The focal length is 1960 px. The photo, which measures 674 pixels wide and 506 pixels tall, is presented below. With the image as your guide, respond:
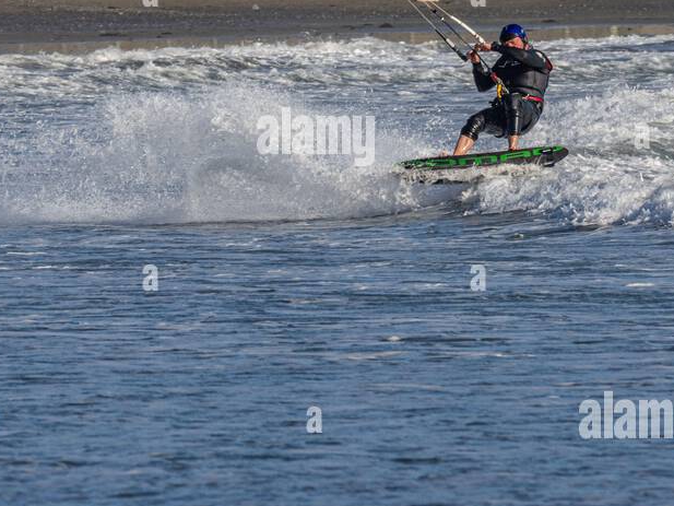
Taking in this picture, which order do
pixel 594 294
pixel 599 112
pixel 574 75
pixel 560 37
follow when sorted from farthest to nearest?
pixel 560 37 > pixel 574 75 > pixel 599 112 > pixel 594 294

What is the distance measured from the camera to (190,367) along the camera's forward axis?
1210 cm

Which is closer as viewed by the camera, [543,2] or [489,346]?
[489,346]

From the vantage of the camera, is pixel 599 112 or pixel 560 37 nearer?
pixel 599 112

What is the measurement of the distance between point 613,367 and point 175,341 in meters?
2.88

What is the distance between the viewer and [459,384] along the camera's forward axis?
11.7 metres

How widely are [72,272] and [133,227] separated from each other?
2.60m

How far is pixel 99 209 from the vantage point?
1919 centimetres

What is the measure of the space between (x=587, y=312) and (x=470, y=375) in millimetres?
2190

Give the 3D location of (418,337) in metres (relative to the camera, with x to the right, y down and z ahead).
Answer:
(0.54, 0.56, 13.04)

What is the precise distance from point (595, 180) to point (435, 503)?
419 inches

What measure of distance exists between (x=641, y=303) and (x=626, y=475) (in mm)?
4410

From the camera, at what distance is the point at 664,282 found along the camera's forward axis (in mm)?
14895

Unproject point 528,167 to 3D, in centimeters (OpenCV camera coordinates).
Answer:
(192, -86, 1977)

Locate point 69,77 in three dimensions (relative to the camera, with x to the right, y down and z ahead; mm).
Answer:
(-4410, -2897, 32251)

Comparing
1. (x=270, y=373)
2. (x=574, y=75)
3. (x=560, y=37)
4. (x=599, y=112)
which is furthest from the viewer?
(x=560, y=37)

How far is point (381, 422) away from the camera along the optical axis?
1080 centimetres

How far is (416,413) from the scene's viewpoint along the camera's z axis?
36.1 ft

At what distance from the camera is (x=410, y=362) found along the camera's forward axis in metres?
12.3

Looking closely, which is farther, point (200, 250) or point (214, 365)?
point (200, 250)

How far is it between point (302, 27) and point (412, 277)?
2559 centimetres

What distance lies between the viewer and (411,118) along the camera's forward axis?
85.2 feet

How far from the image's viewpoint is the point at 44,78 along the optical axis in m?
32.0
